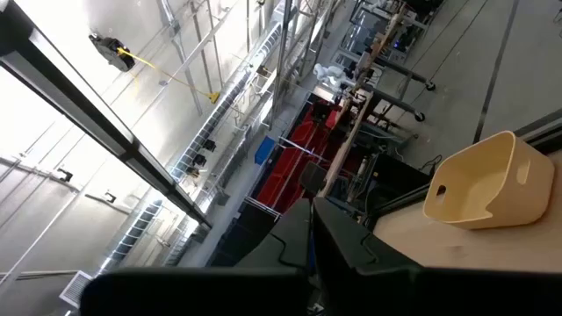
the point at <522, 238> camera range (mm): 317
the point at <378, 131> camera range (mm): 3708
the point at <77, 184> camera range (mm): 2631
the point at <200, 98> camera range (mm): 3759
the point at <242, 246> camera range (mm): 3957
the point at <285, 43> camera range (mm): 4275
